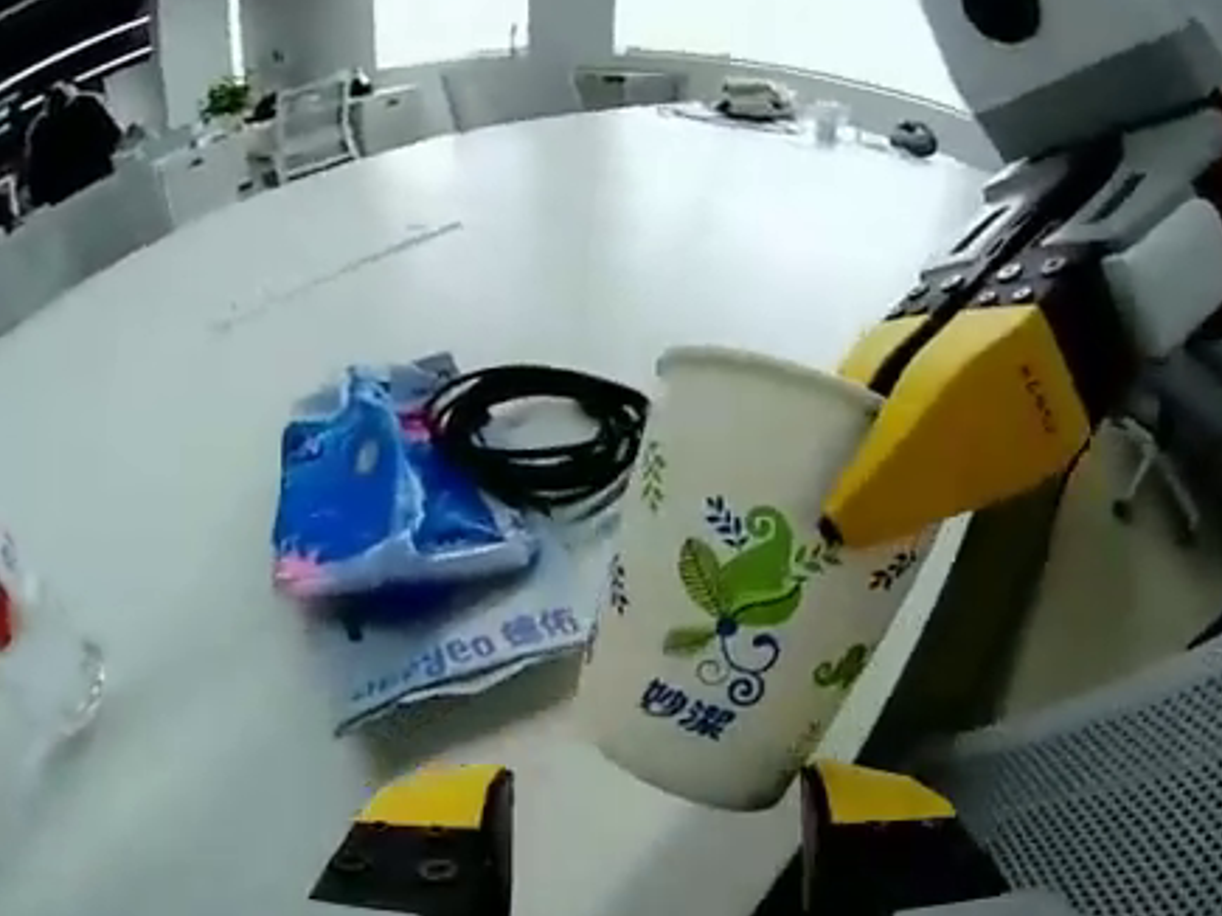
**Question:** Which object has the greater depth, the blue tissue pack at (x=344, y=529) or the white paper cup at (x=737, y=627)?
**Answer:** The blue tissue pack is farther.

